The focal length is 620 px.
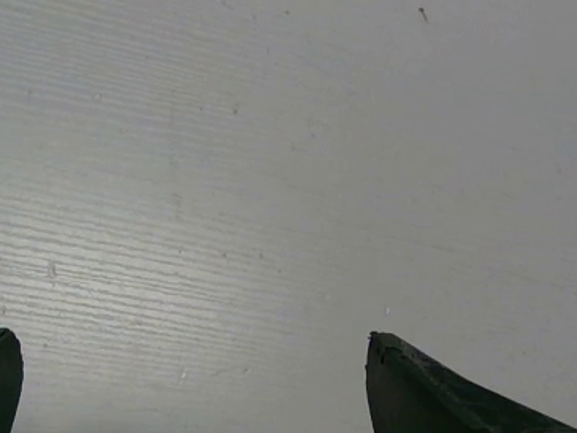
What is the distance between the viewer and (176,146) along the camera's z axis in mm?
295

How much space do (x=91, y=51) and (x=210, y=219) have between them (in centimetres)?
9.6

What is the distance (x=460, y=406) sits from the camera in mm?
97

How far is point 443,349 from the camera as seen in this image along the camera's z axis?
333mm

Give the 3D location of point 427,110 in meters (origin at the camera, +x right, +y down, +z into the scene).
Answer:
(0.077, -0.059, 0.367)

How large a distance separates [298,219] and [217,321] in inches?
2.64

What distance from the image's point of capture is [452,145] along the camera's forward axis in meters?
0.369

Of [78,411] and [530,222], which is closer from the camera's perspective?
[78,411]

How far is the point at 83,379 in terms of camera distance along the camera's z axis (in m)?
0.250

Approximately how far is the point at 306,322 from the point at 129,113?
0.427 ft

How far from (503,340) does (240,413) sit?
6.27 inches

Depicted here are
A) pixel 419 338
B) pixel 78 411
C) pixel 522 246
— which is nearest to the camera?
pixel 78 411

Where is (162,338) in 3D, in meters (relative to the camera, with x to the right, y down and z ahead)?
(-0.056, 0.054, 0.269)

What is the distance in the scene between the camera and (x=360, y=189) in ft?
1.097

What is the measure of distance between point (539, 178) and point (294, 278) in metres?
0.178

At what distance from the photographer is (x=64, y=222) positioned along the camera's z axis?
26.3 centimetres

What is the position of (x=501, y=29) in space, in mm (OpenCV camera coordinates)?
(129, -113, 409)

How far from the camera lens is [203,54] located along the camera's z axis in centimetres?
31.4

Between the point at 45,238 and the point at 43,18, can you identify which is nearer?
the point at 45,238

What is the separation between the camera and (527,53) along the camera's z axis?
414 millimetres

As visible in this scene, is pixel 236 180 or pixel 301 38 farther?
pixel 301 38

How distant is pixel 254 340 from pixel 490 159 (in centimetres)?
18.3

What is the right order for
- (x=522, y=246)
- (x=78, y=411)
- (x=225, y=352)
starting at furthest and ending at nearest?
(x=522, y=246) → (x=225, y=352) → (x=78, y=411)
